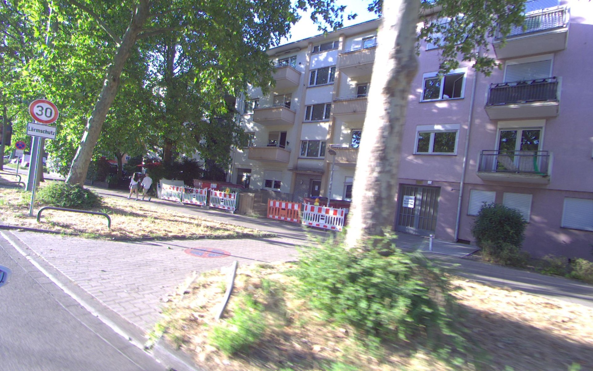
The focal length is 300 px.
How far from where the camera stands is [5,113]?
28.7 metres

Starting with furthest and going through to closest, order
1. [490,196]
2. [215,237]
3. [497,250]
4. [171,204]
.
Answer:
[171,204] → [490,196] → [497,250] → [215,237]

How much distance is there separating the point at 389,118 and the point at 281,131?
65.1 feet

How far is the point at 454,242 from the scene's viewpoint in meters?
14.9

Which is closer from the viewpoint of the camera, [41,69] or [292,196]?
[41,69]

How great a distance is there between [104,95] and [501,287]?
42.8 feet

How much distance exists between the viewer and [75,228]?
6.83 meters

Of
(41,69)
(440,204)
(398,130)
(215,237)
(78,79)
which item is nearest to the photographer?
(398,130)

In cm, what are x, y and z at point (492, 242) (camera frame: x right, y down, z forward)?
(751, 180, 1175)

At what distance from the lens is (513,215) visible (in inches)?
459

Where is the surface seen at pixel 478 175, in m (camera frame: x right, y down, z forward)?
(7.83, -0.76, 13.23)

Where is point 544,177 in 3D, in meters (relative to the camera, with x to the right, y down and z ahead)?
(9.54, -0.61, 11.78)

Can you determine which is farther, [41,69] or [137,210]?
[137,210]

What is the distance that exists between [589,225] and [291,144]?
16.4 m

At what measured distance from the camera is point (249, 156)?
903 inches

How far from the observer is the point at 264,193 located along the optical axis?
1932cm

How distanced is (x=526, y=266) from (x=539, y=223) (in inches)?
166

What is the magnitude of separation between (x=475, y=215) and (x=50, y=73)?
17.6m

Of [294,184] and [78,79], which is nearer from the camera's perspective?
[78,79]

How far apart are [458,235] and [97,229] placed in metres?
14.7

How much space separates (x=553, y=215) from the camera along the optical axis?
41.7ft

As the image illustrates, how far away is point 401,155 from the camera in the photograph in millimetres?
3697

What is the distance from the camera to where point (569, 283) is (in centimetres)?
864
